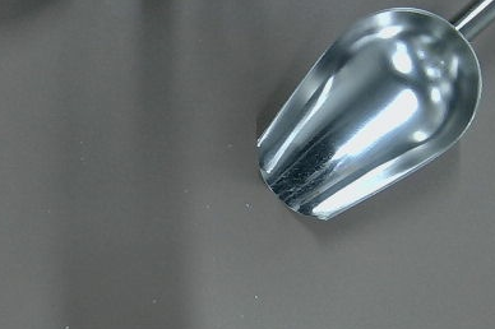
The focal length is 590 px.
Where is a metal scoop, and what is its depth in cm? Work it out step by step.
Pixel: (387, 100)
Edge pixels: (384, 10), (477, 103)
Size in the image = sqrt((477 - 384)^2 + (103 - 10)^2) = 132 px
Physical size: about 8.0 cm
Depth = focal length * physical size / size in the image = 590 * 8.0 / 132 = 35.8 cm
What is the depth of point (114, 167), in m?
0.419
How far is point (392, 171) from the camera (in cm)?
37.5
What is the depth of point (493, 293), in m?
0.391
